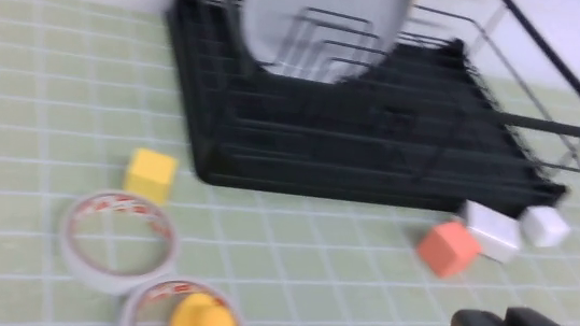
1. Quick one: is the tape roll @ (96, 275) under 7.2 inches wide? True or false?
true
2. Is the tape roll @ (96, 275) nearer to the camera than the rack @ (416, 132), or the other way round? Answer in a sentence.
The tape roll is closest.
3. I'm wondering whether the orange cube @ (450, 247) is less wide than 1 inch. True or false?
false
